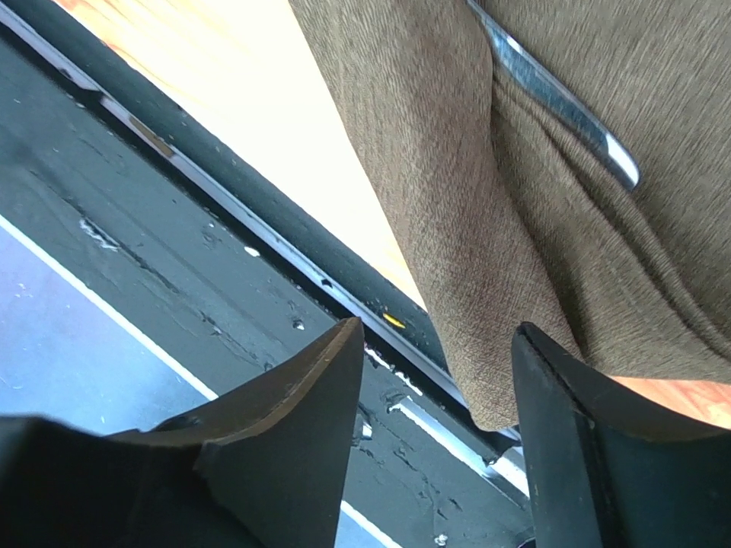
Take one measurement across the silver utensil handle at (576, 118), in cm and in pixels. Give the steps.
Real size ≈ 6.7 cm
Edge pixels: (489, 34), (639, 180)
Size in the image = sqrt((639 - 489)^2 + (180 - 34)^2) = 209 px
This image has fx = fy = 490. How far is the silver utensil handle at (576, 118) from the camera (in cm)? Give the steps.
Distance = focal length * real size / size in the image = 490 * 6.7 / 209 = 15.7 cm
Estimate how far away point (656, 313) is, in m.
0.16
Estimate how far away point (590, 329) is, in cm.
17.6
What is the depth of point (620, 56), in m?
0.15
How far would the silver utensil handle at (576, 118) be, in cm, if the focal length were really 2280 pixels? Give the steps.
Distance = focal length * real size / size in the image = 2280 * 6.7 / 209 = 73.1 cm
